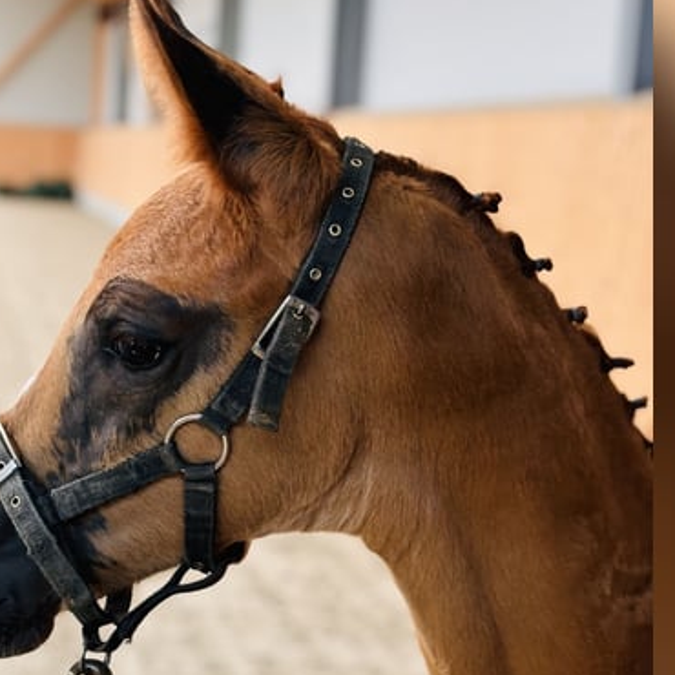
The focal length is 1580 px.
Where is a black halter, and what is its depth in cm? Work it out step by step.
Location: (165, 456)
Edges: (55, 588), (373, 157)
Size in pixels = √((373 − 55)² + (588 − 157)²) = 536 px
Actual size ≈ 28.9 cm
Depth = focal length × actual size / size in pixels = 1580 × 28.9 / 536 = 85.2 cm
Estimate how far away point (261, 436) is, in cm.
84.8
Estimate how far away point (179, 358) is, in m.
0.839
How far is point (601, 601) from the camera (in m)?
0.859
